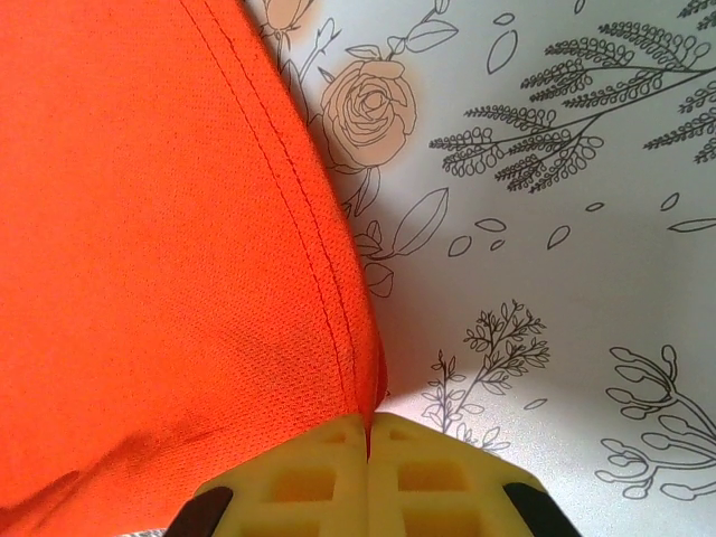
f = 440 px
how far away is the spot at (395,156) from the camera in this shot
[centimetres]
10.6cm
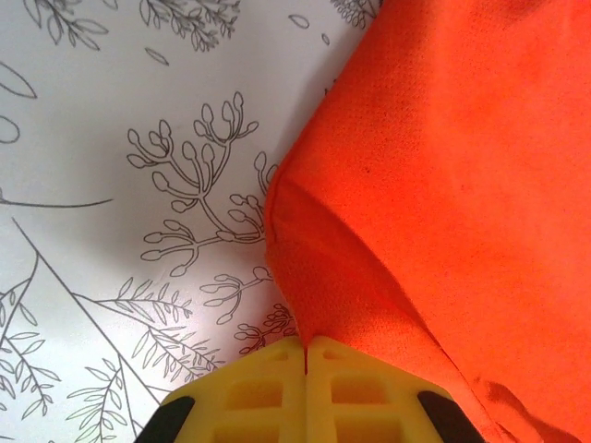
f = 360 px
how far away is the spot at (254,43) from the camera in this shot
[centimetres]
9.5cm
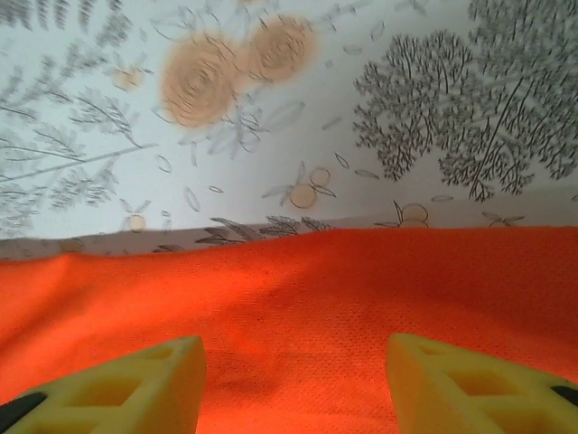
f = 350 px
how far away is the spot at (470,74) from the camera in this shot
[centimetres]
13.5cm
